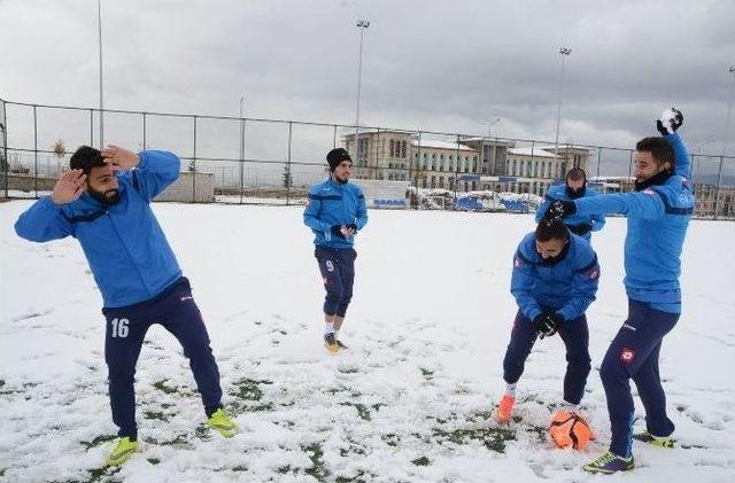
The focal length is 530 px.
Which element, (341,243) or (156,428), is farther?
(341,243)

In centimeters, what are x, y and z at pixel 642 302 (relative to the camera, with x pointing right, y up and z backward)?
(166, -37, -317)

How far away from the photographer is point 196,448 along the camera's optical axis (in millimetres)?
3293

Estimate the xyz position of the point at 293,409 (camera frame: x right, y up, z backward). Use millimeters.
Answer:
(-549, -1243, -3900)

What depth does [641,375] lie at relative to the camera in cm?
338

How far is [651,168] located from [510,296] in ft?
16.2

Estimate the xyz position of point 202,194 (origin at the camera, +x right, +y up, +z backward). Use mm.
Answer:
(-8314, 2376, -26547)

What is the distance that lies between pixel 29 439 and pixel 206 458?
46.1 inches

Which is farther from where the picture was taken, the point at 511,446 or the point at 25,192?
the point at 25,192

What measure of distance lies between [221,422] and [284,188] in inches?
878

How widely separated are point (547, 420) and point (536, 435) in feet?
0.94

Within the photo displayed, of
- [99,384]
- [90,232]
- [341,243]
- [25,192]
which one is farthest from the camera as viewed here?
[25,192]

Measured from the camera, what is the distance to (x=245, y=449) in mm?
3303

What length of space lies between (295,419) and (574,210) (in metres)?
2.35

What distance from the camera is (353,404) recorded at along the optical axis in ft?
13.2

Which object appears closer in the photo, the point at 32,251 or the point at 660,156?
the point at 660,156

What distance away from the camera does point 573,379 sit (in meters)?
3.73

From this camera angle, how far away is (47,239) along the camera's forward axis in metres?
2.92

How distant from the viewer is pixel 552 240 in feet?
10.7

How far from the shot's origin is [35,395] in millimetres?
3953

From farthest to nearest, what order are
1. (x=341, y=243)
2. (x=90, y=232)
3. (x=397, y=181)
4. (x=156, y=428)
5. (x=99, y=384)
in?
(x=397, y=181) → (x=341, y=243) → (x=99, y=384) → (x=156, y=428) → (x=90, y=232)

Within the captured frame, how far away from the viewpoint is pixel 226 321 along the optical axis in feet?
19.7

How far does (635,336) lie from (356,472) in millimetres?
1835
